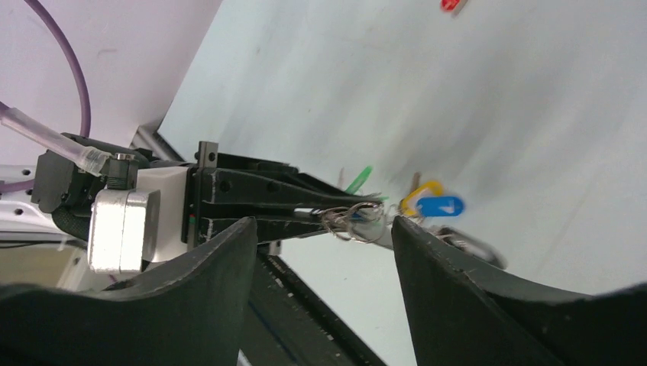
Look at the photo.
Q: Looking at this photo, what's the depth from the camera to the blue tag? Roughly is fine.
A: About 351 millimeters.
